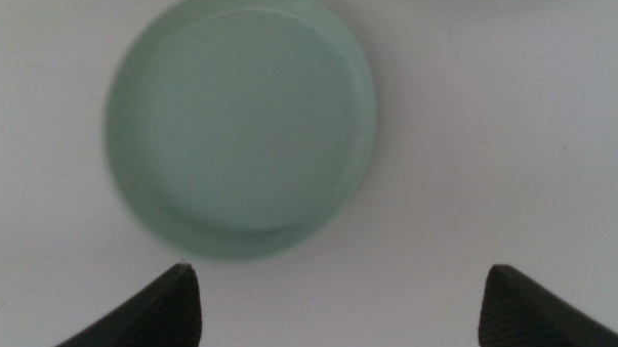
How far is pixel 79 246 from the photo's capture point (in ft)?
1.096

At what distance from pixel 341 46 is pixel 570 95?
0.502 feet

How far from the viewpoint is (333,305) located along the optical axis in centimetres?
30.4

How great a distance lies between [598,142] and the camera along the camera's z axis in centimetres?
29.6

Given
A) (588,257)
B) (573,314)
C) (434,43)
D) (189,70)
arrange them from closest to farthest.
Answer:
(573,314) < (588,257) < (434,43) < (189,70)

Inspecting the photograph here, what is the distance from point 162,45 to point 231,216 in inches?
5.50

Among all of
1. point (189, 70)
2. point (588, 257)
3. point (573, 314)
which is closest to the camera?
point (573, 314)

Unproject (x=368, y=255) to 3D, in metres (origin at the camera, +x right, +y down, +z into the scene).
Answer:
(0.039, 0.054, 0.306)

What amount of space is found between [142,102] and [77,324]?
0.165m

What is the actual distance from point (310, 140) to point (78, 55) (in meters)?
0.193

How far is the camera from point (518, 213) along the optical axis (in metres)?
0.297

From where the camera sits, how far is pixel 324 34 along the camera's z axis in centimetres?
33.1

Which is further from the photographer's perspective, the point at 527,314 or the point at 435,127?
the point at 435,127

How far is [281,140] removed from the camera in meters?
0.324

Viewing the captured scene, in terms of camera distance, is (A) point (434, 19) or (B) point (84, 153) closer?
(A) point (434, 19)

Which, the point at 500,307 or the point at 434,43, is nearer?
the point at 500,307

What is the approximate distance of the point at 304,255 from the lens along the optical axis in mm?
310

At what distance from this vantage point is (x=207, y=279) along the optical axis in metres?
0.318

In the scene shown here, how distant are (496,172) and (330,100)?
0.393ft

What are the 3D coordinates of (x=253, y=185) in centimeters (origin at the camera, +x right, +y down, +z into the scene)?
(-3.9, 0.9, 32.2)

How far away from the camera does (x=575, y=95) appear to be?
0.301 meters

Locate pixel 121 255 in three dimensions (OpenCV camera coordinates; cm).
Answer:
(-13.3, 5.8, 32.9)

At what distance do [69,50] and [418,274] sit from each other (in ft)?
1.010
